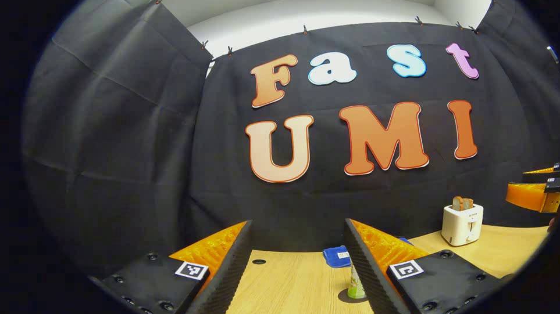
What's farther from the viewpoint: pixel (x=240, y=111) or pixel (x=384, y=187)?
pixel (x=240, y=111)
What's farther from the viewpoint: pixel (x=278, y=220) or pixel (x=384, y=165)?
pixel (x=278, y=220)
What's farther from the viewpoint: pixel (x=361, y=116) or pixel (x=298, y=279)?
pixel (x=361, y=116)
Quick check: how far is pixel (x=240, y=111) from pixel (x=446, y=135)? (Unit: centimeters)
approx. 100.6 cm
Give me the depth of pixel (x=446, y=135). (Unit: centimeters)
approx. 55.4 cm
Between pixel (x=298, y=279) and pixel (x=384, y=187), what's the distance? (Unit: centimeters)
approx. 49.0 cm
For the log: distance between pixel (x=384, y=165) and pixel (x=278, y=220)? (Unit: centimeters)
approx. 49.0 cm
